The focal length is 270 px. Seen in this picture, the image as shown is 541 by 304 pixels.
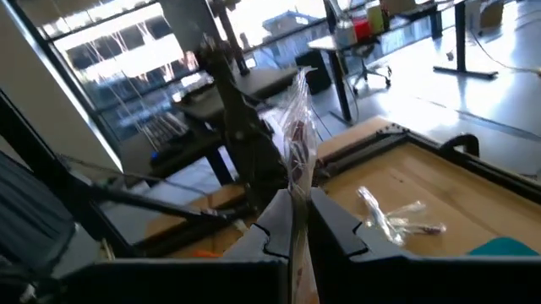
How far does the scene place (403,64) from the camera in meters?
3.870

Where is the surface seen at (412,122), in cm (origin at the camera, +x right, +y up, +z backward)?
(126.1, 27.1, -251.1)

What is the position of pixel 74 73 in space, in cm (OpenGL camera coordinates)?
(-221.2, 87.0, -297.0)

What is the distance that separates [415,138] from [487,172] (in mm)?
192

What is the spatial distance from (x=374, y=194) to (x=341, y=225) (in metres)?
0.538

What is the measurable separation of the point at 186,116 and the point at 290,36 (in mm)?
2692

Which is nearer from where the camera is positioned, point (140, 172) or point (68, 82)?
point (140, 172)

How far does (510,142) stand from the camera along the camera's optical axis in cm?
186.7

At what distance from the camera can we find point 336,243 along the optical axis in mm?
65

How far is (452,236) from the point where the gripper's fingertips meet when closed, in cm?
43.4

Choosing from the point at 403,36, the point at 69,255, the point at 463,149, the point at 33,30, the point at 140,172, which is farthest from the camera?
the point at 403,36

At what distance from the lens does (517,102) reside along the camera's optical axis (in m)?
2.243

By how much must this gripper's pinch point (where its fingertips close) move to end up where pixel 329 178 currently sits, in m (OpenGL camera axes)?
(0.119, -0.046, -0.560)

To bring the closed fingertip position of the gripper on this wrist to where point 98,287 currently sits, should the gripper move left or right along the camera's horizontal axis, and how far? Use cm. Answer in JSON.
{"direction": "left", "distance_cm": 3.3}

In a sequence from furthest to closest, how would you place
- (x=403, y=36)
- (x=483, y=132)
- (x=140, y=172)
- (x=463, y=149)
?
1. (x=403, y=36)
2. (x=483, y=132)
3. (x=140, y=172)
4. (x=463, y=149)

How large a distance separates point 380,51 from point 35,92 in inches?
166.72

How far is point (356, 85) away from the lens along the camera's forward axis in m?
3.710

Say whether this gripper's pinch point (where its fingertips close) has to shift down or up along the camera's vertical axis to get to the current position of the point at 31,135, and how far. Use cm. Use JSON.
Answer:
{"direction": "up", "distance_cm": 4.6}

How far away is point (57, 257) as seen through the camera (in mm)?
2297

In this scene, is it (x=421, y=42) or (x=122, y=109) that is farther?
(x=421, y=42)

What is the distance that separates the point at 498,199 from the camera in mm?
461

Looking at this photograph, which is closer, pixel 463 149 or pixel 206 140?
pixel 463 149

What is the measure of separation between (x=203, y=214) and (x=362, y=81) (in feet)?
11.673

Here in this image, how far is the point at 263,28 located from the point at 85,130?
2391 millimetres

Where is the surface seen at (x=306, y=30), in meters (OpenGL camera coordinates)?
(0.398, 1.596, -3.580)

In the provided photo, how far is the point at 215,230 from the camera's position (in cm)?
63.6

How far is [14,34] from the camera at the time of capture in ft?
8.383
